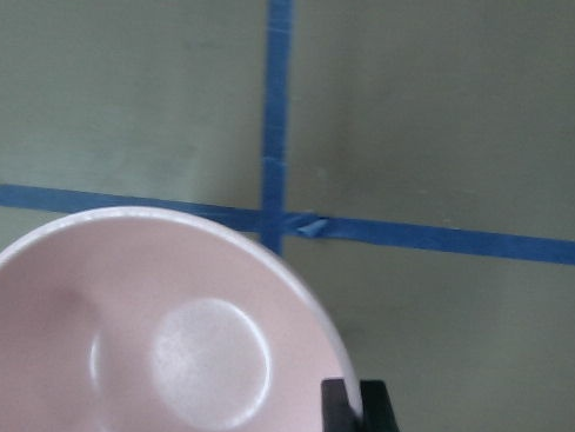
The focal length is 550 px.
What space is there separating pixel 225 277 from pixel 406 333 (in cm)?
8.9

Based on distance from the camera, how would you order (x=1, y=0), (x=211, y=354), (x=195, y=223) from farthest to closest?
(x=1, y=0) → (x=211, y=354) → (x=195, y=223)

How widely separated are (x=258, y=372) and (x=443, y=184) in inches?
4.02

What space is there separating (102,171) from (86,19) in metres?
0.060

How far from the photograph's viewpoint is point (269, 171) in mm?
223

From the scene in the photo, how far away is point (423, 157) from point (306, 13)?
0.236 ft

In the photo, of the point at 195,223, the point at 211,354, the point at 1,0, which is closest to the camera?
the point at 195,223

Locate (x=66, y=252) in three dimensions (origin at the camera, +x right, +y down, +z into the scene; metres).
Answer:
(-0.066, 0.011, 0.167)

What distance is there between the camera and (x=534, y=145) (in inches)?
8.22

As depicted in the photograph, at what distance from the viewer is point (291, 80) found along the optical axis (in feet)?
0.707

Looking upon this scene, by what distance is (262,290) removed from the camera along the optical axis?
0.182 m

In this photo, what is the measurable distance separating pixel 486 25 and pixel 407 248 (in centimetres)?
9.1

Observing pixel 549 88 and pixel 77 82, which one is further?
pixel 77 82

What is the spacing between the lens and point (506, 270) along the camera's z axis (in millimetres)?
219

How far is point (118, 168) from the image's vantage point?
230 mm

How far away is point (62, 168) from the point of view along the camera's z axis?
233 millimetres

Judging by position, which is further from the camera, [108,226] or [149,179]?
[149,179]

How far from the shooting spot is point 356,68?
0.211 metres

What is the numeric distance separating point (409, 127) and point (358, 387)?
4.34 inches

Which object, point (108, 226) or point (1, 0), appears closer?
point (108, 226)

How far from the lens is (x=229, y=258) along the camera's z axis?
0.177 m

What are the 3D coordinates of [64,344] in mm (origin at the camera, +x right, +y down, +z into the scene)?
(-74, 43, 185)

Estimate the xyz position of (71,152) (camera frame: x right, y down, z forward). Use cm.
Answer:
(-9.0, -2.6, 23.1)
